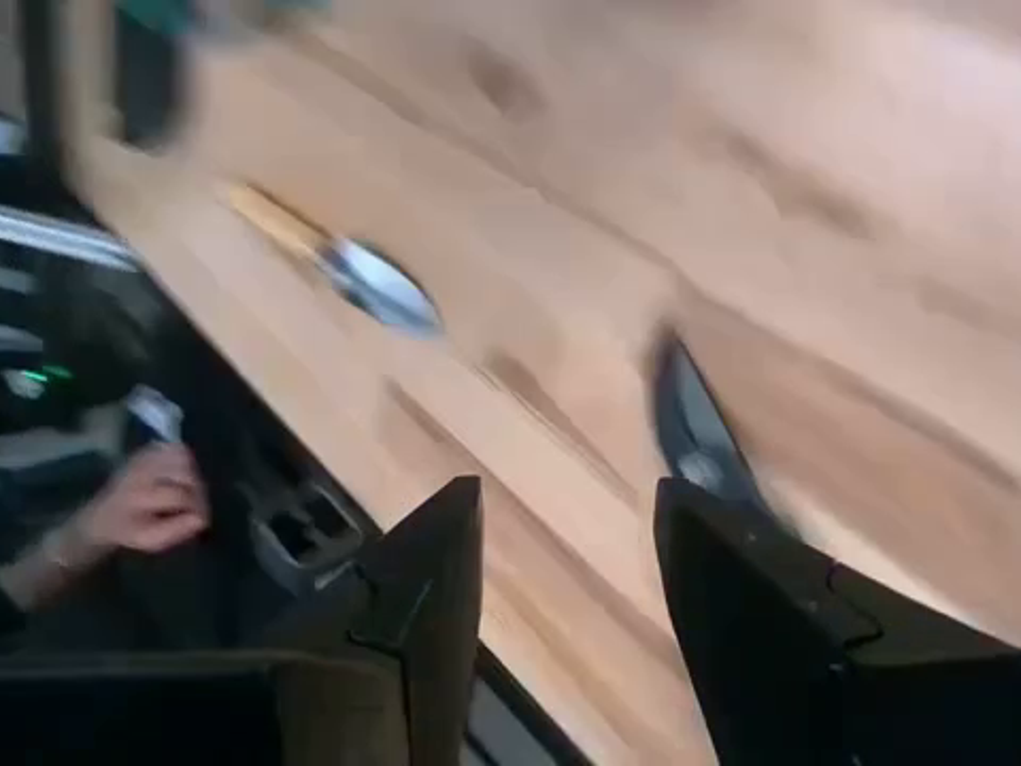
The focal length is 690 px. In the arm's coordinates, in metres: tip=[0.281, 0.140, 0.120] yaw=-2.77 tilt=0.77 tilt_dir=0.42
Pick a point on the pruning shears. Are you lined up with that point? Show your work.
Pruning shears: pixel (698, 426)
Going straight down, the gripper lands at: (877, 320)
Offset right in the image ≈ -0.050 m
Offset up in the image ≈ -0.048 m
Image right, in the arm's axes = (cos(yaw), sin(yaw)) = (cos(-2.77), sin(-2.77)) = (-0.932, -0.363)
Image up, in the arm's axes = (-sin(yaw), cos(yaw)) = (0.363, -0.932)
Move = offset right × image right + offset up × image up = -0.050 × (-0.932, -0.363) + (-0.048) × (0.363, -0.932) = (0.029, 0.063) m
Target = tip + move = (0.281, 0.140) + (0.029, 0.063) = (0.310, 0.203) m
Length of the move = √(0.029² + 0.063²) = 0.069 m
Lined up (within 0.02 m)? 0.069 ≥ 0.02, so no
